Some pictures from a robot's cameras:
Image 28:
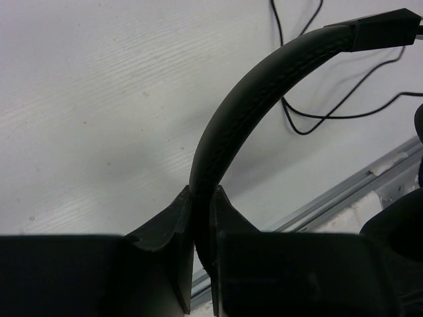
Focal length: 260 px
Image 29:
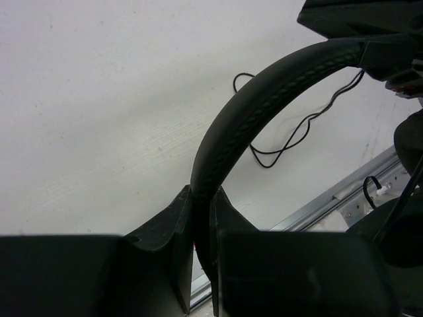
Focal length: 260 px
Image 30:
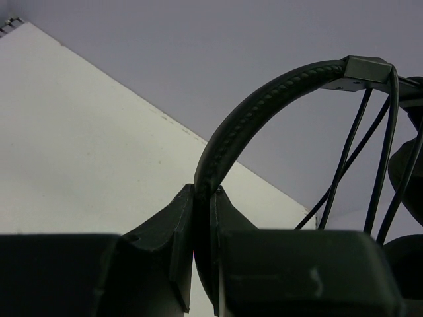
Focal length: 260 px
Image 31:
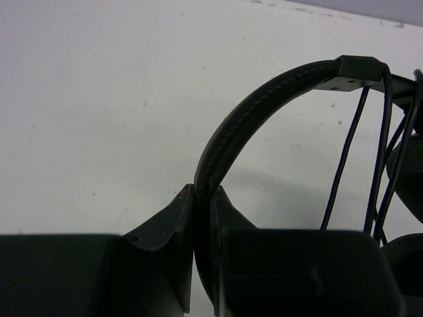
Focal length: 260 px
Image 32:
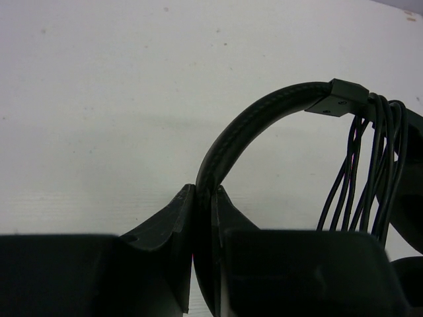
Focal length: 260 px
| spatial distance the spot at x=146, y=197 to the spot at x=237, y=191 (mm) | 120 |
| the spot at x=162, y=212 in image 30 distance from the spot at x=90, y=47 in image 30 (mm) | 713 |
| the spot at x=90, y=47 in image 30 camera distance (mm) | 665 |
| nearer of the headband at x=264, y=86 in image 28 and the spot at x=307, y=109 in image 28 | headband at x=264, y=86 in image 28 |
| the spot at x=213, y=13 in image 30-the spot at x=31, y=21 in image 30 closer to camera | spot at x=213, y=13 in image 30 |
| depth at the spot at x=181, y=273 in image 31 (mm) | 85 |
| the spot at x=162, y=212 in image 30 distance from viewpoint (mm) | 101 |
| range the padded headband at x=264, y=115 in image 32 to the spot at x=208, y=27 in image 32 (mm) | 356 |
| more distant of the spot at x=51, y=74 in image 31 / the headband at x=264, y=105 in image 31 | spot at x=51, y=74 in image 31 |
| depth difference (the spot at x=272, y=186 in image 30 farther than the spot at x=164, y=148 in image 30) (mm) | 193 |
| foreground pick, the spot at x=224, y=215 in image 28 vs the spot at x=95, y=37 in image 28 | spot at x=224, y=215 in image 28 |
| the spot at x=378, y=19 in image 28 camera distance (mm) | 90 |
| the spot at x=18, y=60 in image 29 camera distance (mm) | 375 |
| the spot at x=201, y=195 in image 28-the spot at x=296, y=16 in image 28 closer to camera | spot at x=201, y=195 in image 28 |
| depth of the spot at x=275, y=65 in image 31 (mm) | 370 |
